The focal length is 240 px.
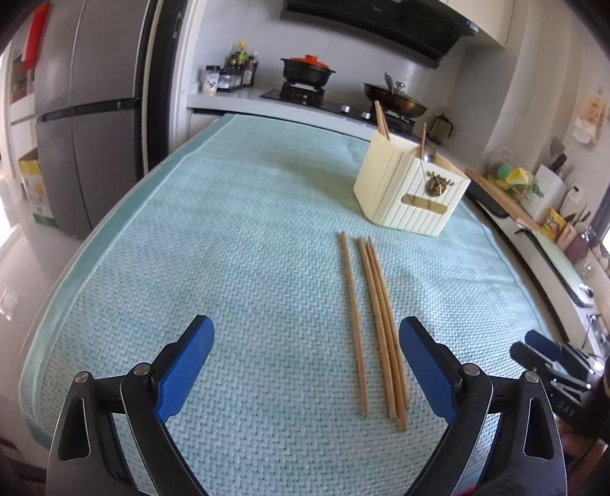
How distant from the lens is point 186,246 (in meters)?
0.246

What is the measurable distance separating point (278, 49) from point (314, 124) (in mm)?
692

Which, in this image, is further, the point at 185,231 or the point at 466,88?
the point at 466,88

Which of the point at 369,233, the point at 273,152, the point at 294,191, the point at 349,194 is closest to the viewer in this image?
the point at 369,233

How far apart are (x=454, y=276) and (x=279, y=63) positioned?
1.301 metres

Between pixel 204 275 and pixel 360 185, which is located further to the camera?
pixel 360 185

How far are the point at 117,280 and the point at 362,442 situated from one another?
25.9 centimetres

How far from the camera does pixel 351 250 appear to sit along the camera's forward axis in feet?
1.012

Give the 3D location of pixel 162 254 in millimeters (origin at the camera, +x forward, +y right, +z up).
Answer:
(227, -152, -6)

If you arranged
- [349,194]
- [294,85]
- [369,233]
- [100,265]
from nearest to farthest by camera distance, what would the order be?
1. [100,265]
2. [369,233]
3. [349,194]
4. [294,85]

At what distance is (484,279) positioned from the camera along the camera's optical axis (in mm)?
349

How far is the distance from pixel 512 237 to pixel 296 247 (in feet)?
2.037

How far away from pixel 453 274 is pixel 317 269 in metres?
0.232

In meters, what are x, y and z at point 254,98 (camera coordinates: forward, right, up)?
(0.739, -0.179, 0.536)

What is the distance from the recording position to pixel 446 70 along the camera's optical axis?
3.208 ft

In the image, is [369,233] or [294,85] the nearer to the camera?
[369,233]

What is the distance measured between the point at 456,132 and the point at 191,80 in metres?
1.302

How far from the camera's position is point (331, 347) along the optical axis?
19.9cm

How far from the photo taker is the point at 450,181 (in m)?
0.318

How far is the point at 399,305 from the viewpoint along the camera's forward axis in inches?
10.04

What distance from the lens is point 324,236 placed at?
31.7 centimetres

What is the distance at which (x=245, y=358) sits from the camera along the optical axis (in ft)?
0.567

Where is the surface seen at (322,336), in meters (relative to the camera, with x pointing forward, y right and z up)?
(0.206, 0.015, -0.079)
